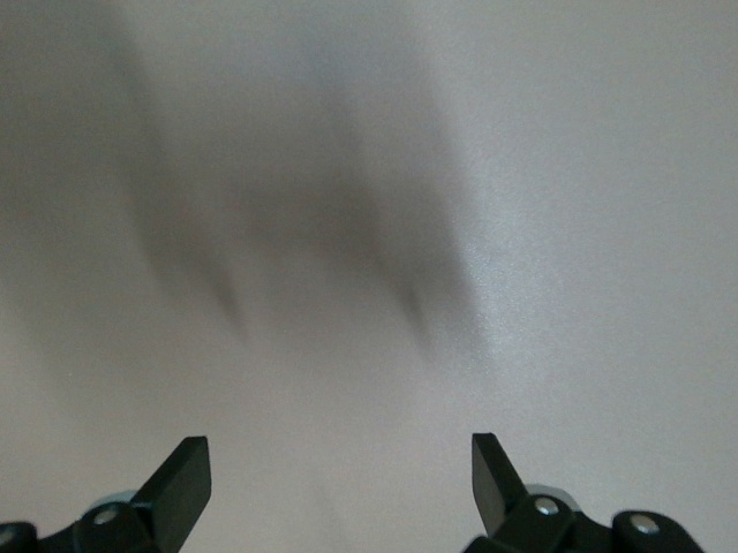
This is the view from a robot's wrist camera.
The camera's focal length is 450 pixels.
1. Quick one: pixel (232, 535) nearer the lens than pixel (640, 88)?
Nope
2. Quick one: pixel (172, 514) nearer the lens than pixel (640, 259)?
Yep
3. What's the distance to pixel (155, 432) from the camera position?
About 245 mm
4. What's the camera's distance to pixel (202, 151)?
About 215 mm
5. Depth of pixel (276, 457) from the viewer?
About 242 mm
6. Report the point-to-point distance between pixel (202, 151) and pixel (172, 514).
About 159 mm
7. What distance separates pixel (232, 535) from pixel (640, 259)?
About 262 mm
